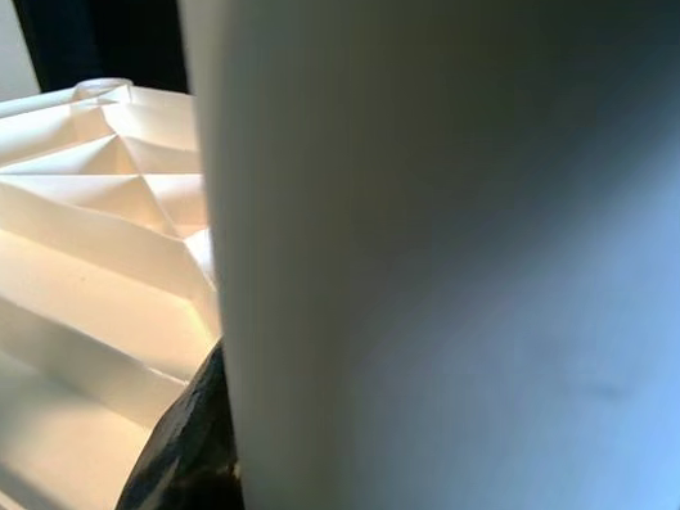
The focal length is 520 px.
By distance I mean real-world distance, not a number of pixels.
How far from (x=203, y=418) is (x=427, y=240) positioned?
37 mm

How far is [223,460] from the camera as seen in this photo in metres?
0.061

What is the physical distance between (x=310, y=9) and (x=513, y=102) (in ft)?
0.063

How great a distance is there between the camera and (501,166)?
4.6 centimetres

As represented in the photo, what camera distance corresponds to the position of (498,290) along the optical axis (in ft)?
0.162

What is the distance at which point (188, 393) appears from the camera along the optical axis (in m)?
0.070

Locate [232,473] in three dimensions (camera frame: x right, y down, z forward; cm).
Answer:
(-1.3, 2.6, 6.1)

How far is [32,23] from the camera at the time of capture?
823 mm

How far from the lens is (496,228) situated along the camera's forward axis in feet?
0.156

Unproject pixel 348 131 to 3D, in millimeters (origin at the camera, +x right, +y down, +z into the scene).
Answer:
(1, -11, 47)

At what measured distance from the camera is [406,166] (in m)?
0.047

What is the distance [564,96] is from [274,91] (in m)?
0.026

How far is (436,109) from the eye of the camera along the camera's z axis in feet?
0.148

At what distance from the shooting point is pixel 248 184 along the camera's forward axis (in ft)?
0.177

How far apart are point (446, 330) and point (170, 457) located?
36 mm

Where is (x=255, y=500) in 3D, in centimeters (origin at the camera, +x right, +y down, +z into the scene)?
(-1.0, 2.9, 6.1)
